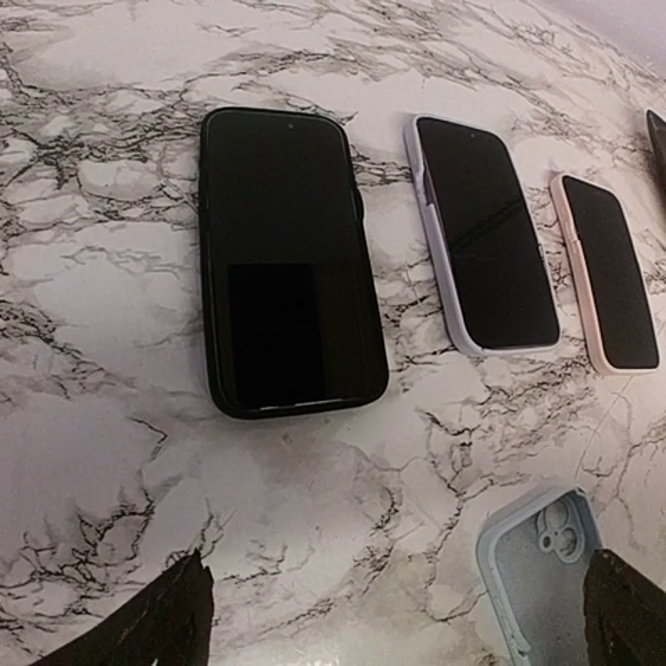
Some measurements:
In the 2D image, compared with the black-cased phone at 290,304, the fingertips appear lower.
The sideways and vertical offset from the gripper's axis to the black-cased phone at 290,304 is 1.7 in to the left and 0.9 in up.
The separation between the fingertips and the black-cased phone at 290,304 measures 5.0 in.
